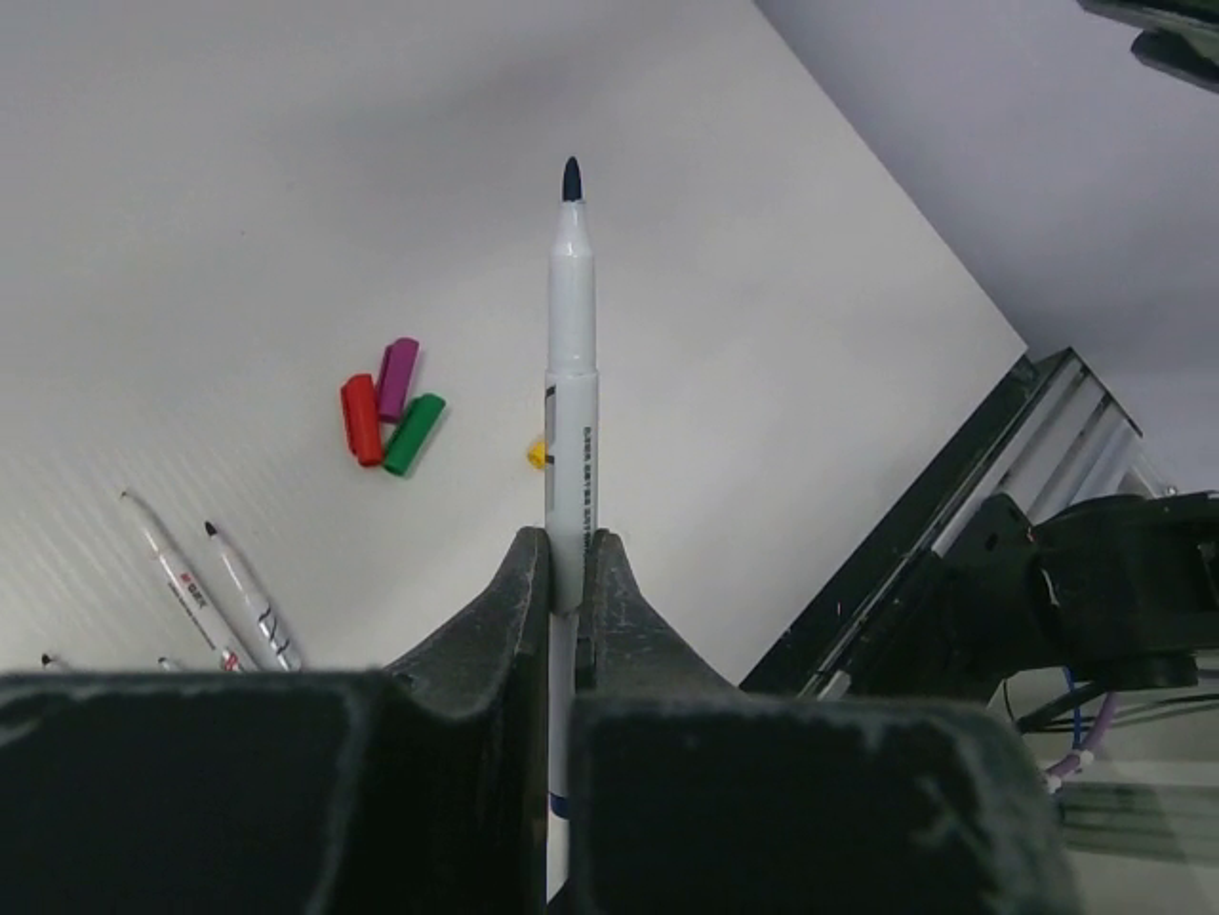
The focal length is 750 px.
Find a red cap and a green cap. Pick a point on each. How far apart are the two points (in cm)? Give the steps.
Red cap: pixel (362, 420), depth ≈ 33.0 cm
Green cap: pixel (421, 414), depth ≈ 34.3 cm
Gap in the image plane ≈ 2.3 cm
Depth gap = 34.3 - 33.0 = 1.3 cm
Distance = sqrt(gap in the image plane^2 + depth gap^2) = sqrt(2.3^2 + 1.3^2) = 2.6 cm
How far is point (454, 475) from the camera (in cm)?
34.9
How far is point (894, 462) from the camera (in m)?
0.481
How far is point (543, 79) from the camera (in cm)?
46.4
